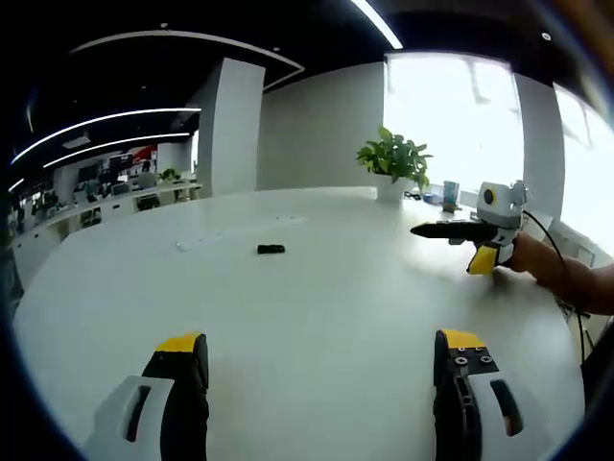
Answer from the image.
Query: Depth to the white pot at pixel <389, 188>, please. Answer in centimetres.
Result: 88.1
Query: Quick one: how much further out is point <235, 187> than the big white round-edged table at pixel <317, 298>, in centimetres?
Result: 258.1
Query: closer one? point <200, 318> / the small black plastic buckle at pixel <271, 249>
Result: point <200, 318>
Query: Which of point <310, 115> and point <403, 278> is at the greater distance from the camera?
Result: point <310, 115>
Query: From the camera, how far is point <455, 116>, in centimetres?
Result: 159.6
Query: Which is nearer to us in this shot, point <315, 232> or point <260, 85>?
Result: point <315, 232>
